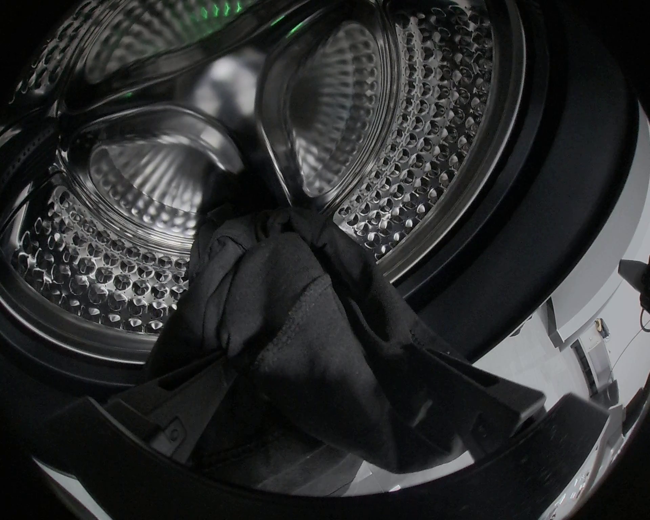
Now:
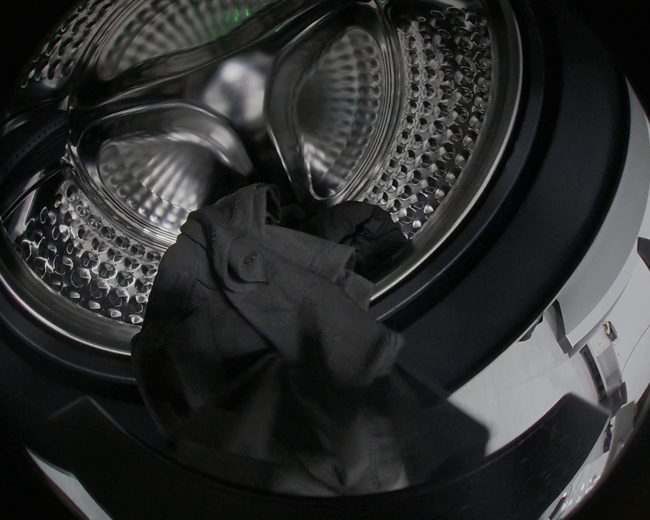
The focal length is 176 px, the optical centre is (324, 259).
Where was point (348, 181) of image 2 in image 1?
[341, 178]
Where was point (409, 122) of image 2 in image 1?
[404, 120]
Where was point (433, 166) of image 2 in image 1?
[427, 165]
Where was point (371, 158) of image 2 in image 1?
[365, 155]
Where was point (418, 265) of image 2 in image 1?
[403, 273]
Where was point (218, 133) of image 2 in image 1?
[208, 134]
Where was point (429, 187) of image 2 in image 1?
[422, 187]
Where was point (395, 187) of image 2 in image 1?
[388, 185]
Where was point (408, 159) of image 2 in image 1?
[402, 157]
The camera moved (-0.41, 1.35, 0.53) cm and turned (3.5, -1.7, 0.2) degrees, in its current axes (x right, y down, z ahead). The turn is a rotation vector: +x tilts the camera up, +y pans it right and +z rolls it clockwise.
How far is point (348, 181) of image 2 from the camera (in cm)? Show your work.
Same point in image 1: (341, 178)
Lens distortion: small
With the camera's turn undone = (341, 178) rotated by (-3.5, 1.7, -0.2) degrees = (346, 190)
Parallax in y = 190 - 181 = 9 px, too small to triangulate
Estimated depth ~ 30.8 cm
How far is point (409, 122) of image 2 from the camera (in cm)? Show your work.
Same point in image 1: (404, 120)
Lens distortion: too large to triangulate
Estimated depth ~ 22.7 cm
